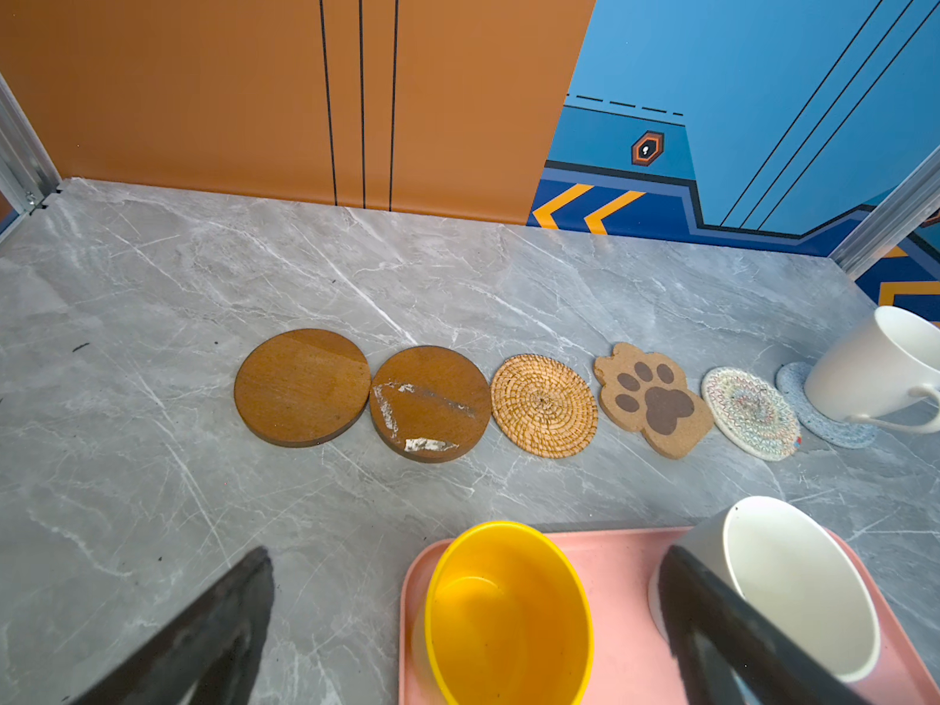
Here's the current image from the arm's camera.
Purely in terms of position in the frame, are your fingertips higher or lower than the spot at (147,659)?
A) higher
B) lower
A
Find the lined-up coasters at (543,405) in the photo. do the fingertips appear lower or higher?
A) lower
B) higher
A
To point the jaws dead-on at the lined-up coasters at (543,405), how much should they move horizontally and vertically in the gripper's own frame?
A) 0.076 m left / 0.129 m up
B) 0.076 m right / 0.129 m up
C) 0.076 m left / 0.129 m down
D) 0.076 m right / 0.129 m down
D
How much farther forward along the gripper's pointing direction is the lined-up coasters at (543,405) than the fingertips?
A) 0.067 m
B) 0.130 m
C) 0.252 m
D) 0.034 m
C
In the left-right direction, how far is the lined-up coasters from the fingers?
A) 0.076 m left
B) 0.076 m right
B
